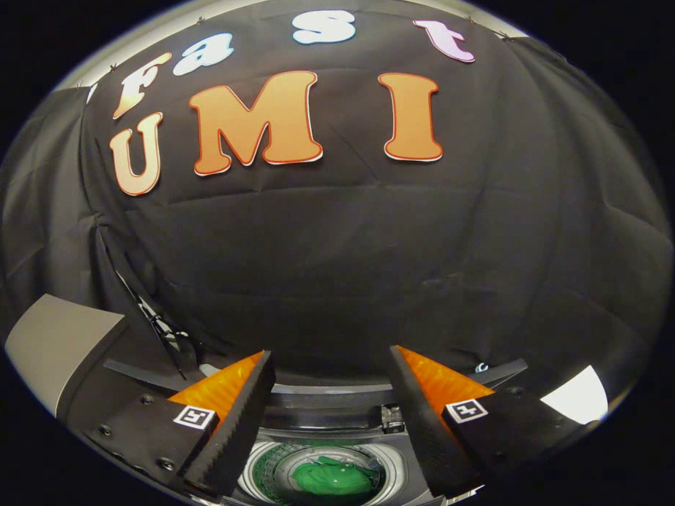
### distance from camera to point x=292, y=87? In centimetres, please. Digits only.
47.2

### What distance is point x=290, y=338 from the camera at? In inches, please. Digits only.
34.3

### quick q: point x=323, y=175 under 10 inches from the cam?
No

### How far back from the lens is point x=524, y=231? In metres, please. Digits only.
0.615

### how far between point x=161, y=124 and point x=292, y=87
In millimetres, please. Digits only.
444

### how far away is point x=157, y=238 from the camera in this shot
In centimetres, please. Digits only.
71.3

